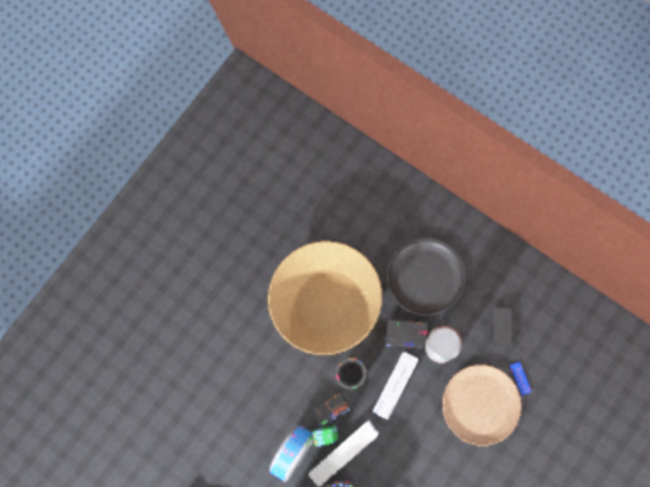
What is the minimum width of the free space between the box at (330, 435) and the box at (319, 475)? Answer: 0.01 m
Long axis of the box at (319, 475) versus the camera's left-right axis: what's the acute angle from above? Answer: 40 degrees
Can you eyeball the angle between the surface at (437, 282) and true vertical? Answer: 90 degrees
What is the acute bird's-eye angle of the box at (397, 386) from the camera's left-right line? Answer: 61 degrees
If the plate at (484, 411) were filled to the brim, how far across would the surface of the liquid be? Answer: 0.13 m
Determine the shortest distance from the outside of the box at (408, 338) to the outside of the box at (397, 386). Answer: 0.01 m
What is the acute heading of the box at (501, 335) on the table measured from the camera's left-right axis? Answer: 87 degrees
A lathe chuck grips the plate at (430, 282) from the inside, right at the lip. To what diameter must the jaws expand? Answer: 0.13 m
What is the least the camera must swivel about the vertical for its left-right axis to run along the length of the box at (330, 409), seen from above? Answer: 29 degrees
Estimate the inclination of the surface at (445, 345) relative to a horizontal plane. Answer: 0 degrees
